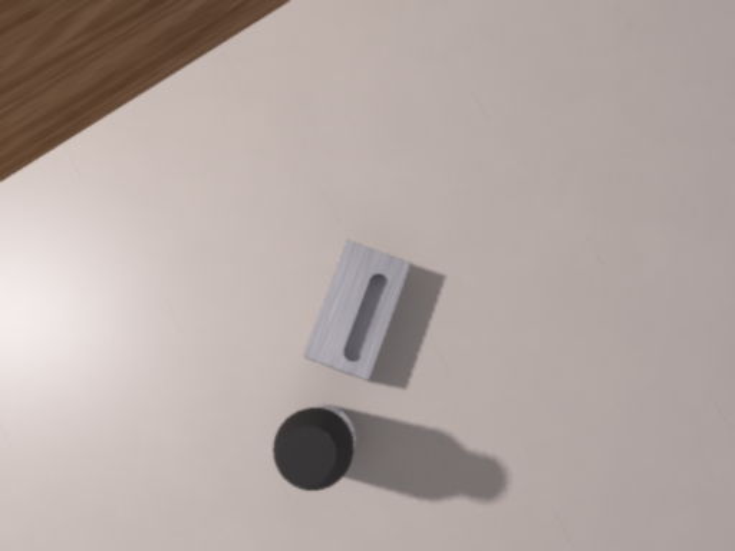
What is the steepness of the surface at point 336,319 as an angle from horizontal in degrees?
0°
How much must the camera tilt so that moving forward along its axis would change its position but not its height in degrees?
80°
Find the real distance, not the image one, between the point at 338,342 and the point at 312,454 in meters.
0.12 meters
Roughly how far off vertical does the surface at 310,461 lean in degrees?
90°
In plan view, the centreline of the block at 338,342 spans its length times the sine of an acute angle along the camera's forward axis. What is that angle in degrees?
70°
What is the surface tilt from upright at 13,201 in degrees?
90°
